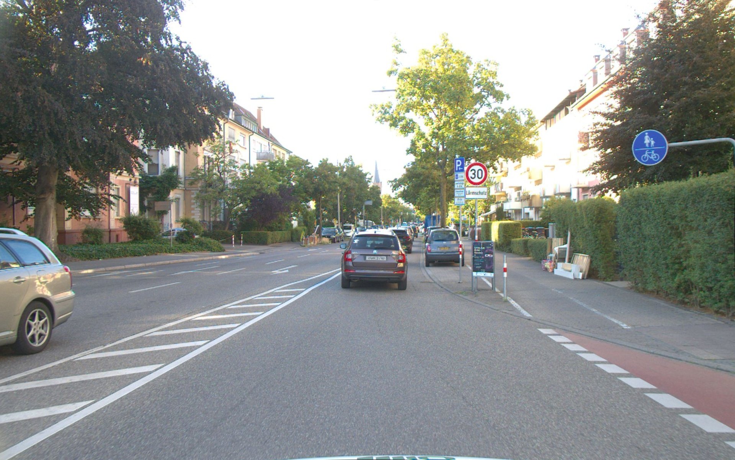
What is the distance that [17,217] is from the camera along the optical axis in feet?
103

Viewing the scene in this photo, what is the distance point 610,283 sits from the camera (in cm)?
1705

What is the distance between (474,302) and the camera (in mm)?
14146

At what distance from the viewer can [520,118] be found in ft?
103

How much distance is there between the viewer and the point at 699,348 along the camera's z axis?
8488mm

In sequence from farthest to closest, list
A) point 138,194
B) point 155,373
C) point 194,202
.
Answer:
point 194,202 → point 138,194 → point 155,373

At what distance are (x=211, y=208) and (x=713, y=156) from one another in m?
45.3

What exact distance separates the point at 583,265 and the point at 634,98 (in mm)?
5904

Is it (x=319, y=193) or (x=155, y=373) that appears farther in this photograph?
(x=319, y=193)

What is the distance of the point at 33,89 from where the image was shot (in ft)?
76.8

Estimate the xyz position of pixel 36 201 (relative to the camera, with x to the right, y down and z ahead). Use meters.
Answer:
(-16.03, -1.13, 29.42)

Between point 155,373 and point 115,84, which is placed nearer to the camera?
point 155,373

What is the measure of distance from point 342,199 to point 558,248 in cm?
5587

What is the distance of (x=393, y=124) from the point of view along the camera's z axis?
33868 mm

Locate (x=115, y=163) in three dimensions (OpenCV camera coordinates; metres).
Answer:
(-10.85, -2.51, 26.01)

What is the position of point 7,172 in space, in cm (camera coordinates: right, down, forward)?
(-1819, -256, 3071)

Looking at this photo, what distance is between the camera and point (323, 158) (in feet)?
196

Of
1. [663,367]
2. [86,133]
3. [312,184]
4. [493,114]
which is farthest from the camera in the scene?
[312,184]

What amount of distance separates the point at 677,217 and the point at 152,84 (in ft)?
68.7

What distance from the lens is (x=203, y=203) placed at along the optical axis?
55.4m

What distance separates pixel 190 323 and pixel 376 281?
6.11 metres

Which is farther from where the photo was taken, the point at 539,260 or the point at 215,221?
the point at 215,221

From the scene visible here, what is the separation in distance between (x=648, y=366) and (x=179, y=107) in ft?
82.6
